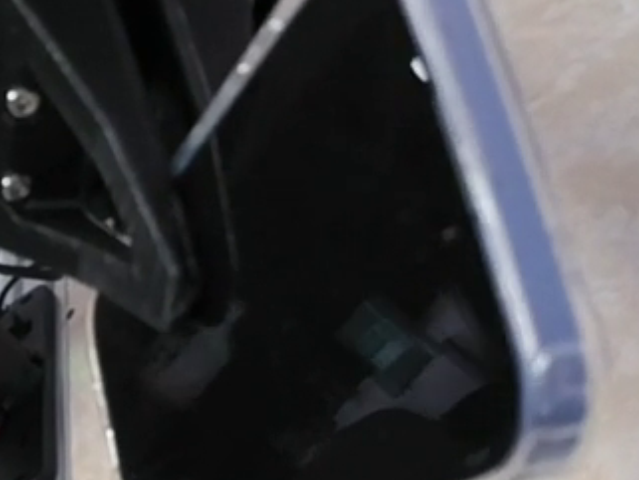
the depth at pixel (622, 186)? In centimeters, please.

46.7 centimeters or so.

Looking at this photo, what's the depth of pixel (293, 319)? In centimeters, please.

15.1 centimeters, roughly.

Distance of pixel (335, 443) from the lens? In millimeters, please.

Its depth is about 141 millimeters.

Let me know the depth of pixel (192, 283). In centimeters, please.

The depth is 17.3 centimeters.

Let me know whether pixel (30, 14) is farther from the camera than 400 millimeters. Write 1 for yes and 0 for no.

0

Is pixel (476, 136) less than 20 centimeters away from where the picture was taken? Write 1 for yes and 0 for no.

1

